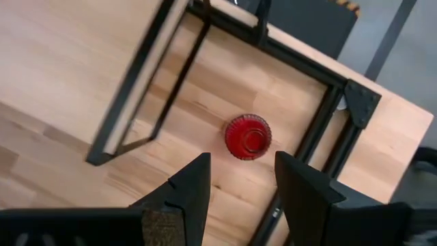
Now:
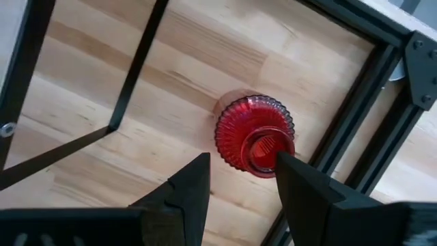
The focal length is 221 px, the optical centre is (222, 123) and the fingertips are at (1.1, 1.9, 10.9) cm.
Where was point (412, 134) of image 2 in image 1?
[356, 145]
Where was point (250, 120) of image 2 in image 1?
[246, 126]
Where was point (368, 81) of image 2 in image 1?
[324, 109]
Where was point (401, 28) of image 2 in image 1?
[340, 76]
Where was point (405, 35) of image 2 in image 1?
[343, 81]
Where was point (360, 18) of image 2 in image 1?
[315, 70]
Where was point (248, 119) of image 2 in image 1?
[244, 125]
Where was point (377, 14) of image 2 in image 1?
[325, 68]
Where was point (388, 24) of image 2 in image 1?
[332, 74]
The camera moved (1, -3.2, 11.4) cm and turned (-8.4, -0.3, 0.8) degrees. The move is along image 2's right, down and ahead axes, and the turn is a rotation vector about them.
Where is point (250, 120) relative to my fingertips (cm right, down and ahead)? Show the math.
Match in image 1: (246, 126)
Lens distortion: small
With the camera's turn undone = (246, 126) rotated by (8.4, 0.3, -0.8) degrees = (247, 93)
Disparity in y = 93 - 120 = -27 px
Pixels from centre = 93 - 123 = -30 px
Depth = (focal length * move down - pixels from centre * move ahead) / disparity = (221 * (-3.2) - (-30) * 11.4) / (-27) = (-707.2 - (-342)) / (-27) = -365.2 / (-27) = 13.5 cm
Right of the camera = (x - centre x) * depth / focal length = (250 - 222) * 13.5 / 221 = 1.7 cm
Down from the camera = (y - centre y) * depth / focal length = (120 - 123) * 13.5 / 221 = -0.2 cm
From the fingertips = (right, down, depth) - fingertips = (1.7, -0.2, 13.5) - (1.1, 1.9, 10.9) = (0.6, -2.1, 2.6) cm
Would the fingertips close on that exact spot? no
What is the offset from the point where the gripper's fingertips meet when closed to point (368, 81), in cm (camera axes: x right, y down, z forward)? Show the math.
Match in image 1: (324, 109)
Lens distortion: small
With the camera's turn undone = (324, 109) rotated by (8.4, 0.3, -0.8) degrees = (327, 74)
Disparity in x = 327 - 368 = -41 px
Pixels from centre = 327 - 222 = 105 px
Depth = (focal length * move right - pixels from centre * move ahead) / disparity = (221 * 1 - 105 * 11.4) / (-41) = (221 - 1197) / (-41) = -976 / (-41) = 23.8 cm
Right of the camera = (x - centre x) * depth / focal length = (368 - 222) * 23.8 / 221 = 15.7 cm
Down from the camera = (y - centre y) * depth / focal length = (81 - 123) * 23.8 / 221 = -4.5 cm
From the fingertips = (right, down, depth) - fingertips = (15.7, -4.5, 23.8) - (1.1, 1.9, 10.9) = (14.6, -6.4, 12.9) cm
Would the fingertips close on that exact spot? no
